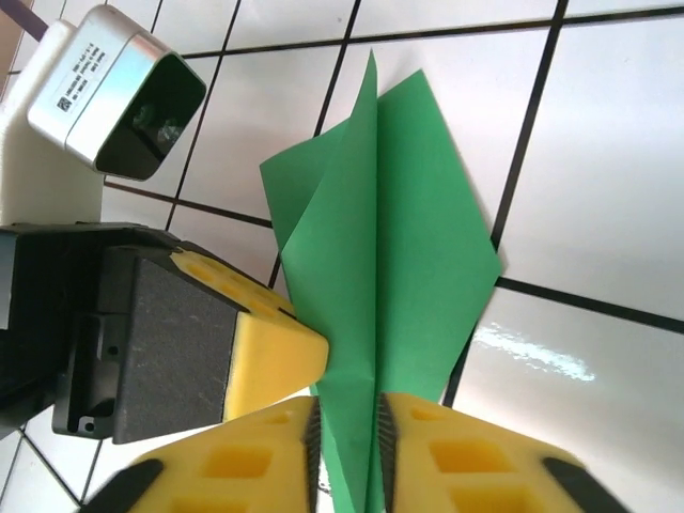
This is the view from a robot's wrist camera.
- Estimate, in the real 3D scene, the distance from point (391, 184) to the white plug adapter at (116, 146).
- No white plug adapter in view, so I can't say.
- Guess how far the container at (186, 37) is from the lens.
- This photo doesn't show any container.
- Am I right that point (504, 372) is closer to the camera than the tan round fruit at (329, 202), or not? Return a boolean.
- I can't tell, because I don't see any tan round fruit.
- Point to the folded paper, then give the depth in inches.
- (395, 236), 7.0 inches
